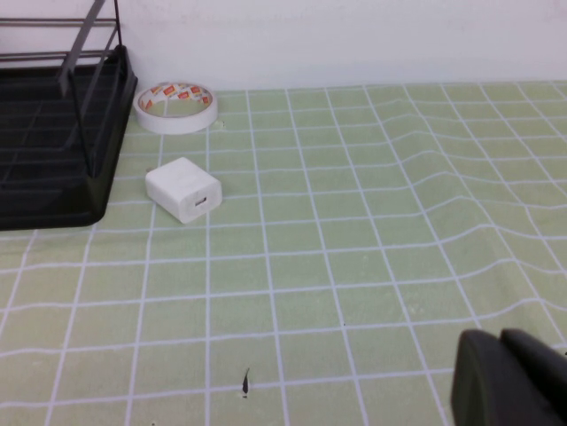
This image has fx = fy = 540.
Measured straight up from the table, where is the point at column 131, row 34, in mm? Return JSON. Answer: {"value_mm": 58}
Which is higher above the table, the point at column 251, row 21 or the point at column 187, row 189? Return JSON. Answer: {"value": "point at column 251, row 21"}
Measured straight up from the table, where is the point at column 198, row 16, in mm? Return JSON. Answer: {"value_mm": 78}
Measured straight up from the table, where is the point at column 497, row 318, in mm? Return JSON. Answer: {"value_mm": 0}
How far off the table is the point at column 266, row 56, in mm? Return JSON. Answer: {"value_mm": 31}
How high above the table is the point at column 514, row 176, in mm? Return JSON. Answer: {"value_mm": 0}
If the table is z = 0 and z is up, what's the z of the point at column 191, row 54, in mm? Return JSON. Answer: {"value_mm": 34}
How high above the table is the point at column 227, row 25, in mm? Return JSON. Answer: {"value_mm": 69}
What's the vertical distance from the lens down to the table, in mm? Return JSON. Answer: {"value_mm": 310}
